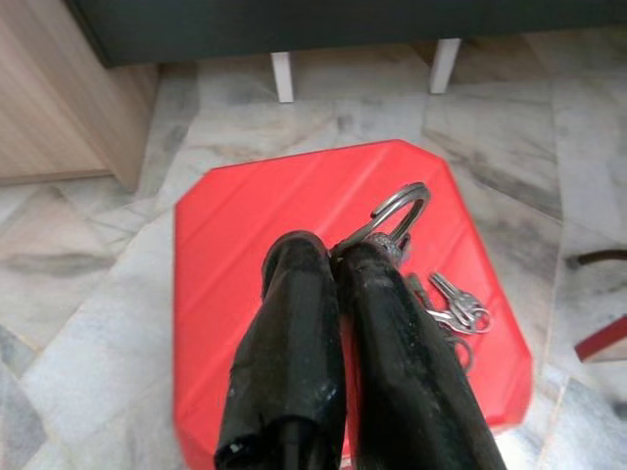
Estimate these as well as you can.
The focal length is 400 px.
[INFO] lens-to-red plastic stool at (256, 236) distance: 34.7 cm.
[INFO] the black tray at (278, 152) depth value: Not found.
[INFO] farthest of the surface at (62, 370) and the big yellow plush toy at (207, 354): Not in the image.
